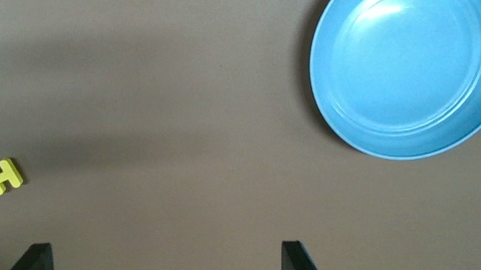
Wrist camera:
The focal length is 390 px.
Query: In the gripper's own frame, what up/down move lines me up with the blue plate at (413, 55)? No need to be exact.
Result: up 8 cm
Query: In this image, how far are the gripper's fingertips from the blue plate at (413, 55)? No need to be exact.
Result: 32 cm
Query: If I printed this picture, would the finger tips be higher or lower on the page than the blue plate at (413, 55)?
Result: lower
